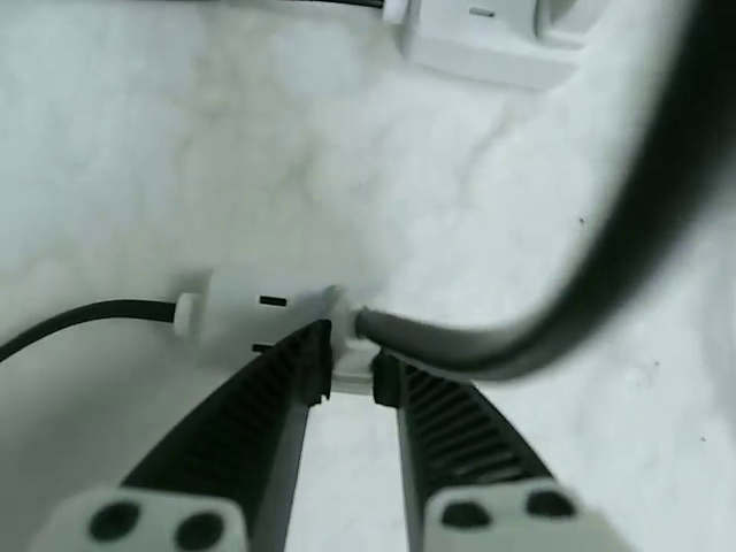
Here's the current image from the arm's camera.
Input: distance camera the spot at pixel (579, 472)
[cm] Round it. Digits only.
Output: 14
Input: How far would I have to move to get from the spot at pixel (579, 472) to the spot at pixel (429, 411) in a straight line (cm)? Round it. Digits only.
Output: 7
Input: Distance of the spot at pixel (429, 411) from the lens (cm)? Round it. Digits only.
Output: 10
